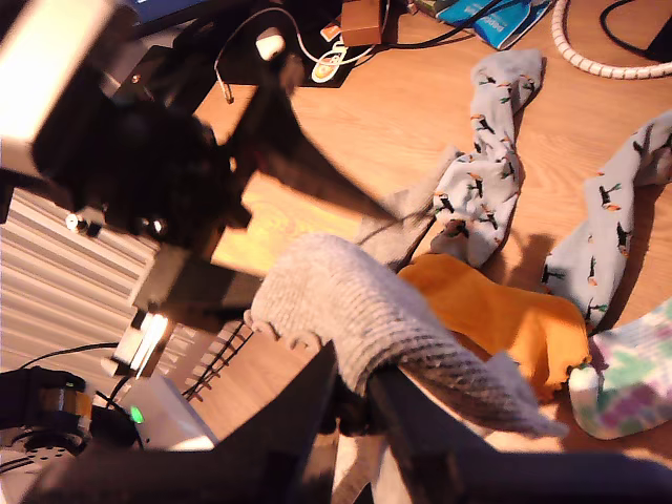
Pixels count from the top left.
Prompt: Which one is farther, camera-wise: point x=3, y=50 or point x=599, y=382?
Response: point x=599, y=382

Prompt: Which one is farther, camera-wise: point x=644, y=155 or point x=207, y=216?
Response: point x=644, y=155

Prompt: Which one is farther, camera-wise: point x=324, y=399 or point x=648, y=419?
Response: point x=648, y=419

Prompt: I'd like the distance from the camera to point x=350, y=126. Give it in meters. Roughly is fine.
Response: 0.65

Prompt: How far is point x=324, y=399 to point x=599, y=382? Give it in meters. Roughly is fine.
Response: 0.34

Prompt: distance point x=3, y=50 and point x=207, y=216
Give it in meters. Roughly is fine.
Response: 0.10

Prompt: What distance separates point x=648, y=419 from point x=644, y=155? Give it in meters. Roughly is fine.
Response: 0.21

